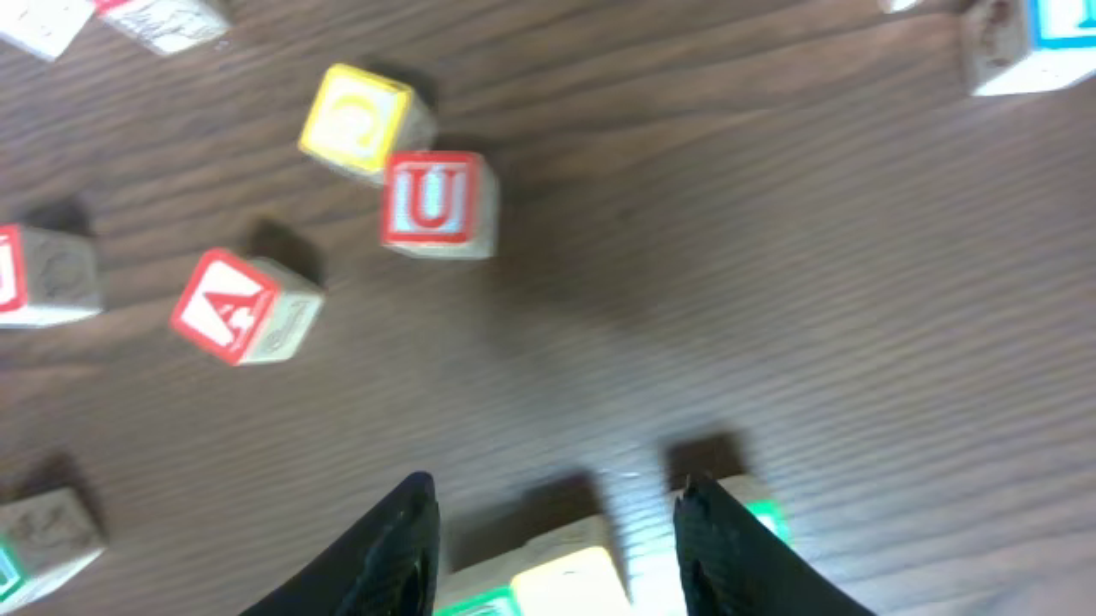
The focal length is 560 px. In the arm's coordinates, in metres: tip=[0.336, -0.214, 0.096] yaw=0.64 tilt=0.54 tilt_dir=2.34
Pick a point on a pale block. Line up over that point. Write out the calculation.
Pale block: at (540, 584)
Spot straight below the gripper: (572, 426)
Error right in the image ≈ -0.009 m
Error up in the image ≈ -0.043 m
Image right, in the arm's axes = (cos(yaw), sin(yaw)) = (cos(0.64), sin(0.64)) = (0.802, 0.597)
Image up, in the arm's axes = (-sin(yaw), cos(yaw)) = (-0.597, 0.802)
Move = error right × image right + error up × image up = -0.009 × (0.802, 0.597) + (-0.043) × (-0.597, 0.802) = (0.018, -0.040) m
New position = tip + move = (0.336, -0.214) + (0.018, -0.040) = (0.354, -0.254) m
Distance to move = √(0.018² + (-0.040)²) = 0.044 m
Lined up before the move (within 0.02 m)? 0.044 ≥ 0.02, so no
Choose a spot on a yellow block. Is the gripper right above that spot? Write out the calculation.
Yellow block: at (362, 117)
Spot straight below the gripper: (572, 426)
Error right in the image ≈ -0.067 m
Error up in the image ≈ 0.102 m
Image right, in the arm's axes = (cos(yaw), sin(yaw)) = (cos(0.64), sin(0.64)) = (0.802, 0.597)
Image up, in the arm's axes = (-sin(yaw), cos(yaw)) = (-0.597, 0.802)
Move = error right × image right + error up × image up = -0.067 × (0.802, 0.597) + 0.102 × (-0.597, 0.802) = (-0.115, 0.042) m
New position = tip + move = (0.336, -0.214) + (-0.115, 0.042) = (0.221, -0.172) m
Distance to move = √((-0.115)² + 0.042²) = 0.122 m
Lined up (within 0.02 m)? 0.122 ≥ 0.02, so no
